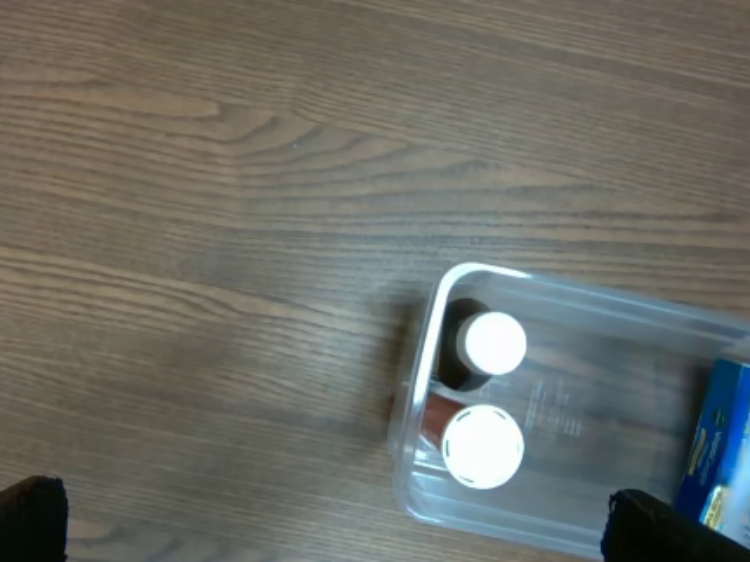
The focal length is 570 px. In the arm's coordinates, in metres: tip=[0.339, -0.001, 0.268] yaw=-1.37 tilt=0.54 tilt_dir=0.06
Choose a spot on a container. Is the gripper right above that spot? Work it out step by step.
Container: pixel (603, 389)
Spot straight below the gripper: (295, 395)
Offset right in the picture: about 0.210 m
Offset up in the picture: about 0.004 m
Picture right, in the arm's axes = (cos(yaw), sin(yaw)) = (cos(-1.37), sin(-1.37)) = (0.199, -0.980)
Picture up, in the arm's axes = (-sin(yaw), cos(yaw)) = (0.980, 0.199)
Move = offset right * picture right + offset up * picture up = 0.210 * (0.199, -0.980) + 0.004 * (0.980, 0.199) = (0.046, -0.205) m
Target = tip + move = (0.339, -0.001) + (0.046, -0.205) = (0.385, -0.206) m
Length of the move = sqrt(0.046^2 + (-0.205)^2) = 0.210 m
Lined up (within 0.02 m)? 0.210 >= 0.02, so no
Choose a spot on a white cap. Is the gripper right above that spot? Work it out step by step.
White cap: pixel (483, 439)
Spot straight below the gripper: (295, 395)
Offset right in the picture: about 0.075 m
Offset up in the picture: about -0.008 m
Picture right, in the arm's axes = (cos(yaw), sin(yaw)) = (cos(-1.37), sin(-1.37)) = (0.199, -0.980)
Picture up, in the arm's axes = (-sin(yaw), cos(yaw)) = (0.980, 0.199)
Move = offset right * picture right + offset up * picture up = 0.075 * (0.199, -0.980) + (-0.008) * (0.980, 0.199) = (0.007, -0.075) m
Target = tip + move = (0.339, -0.001) + (0.007, -0.075) = (0.346, -0.076) m
Length of the move = sqrt(0.007^2 + (-0.075)^2) = 0.075 m
Lined up (within 0.02 m)? 0.075 >= 0.02, so no
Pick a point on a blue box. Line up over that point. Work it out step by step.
Blue box: pixel (738, 380)
Spot straight below the gripper: (295, 395)
Offset right in the picture: about 0.275 m
Offset up in the picture: about 0.011 m
Picture right, in the arm's axes = (cos(yaw), sin(yaw)) = (cos(-1.37), sin(-1.37)) = (0.199, -0.980)
Picture up, in the arm's axes = (-sin(yaw), cos(yaw)) = (0.980, 0.199)
Move = offset right * picture right + offset up * picture up = 0.275 * (0.199, -0.980) + 0.011 * (0.980, 0.199) = (0.066, -0.267) m
Target = tip + move = (0.339, -0.001) + (0.066, -0.267) = (0.405, -0.268) m
Length of the move = sqrt(0.066^2 + (-0.267)^2) = 0.275 m
Already lined up (within 0.02 m)? 0.275 >= 0.02, so no
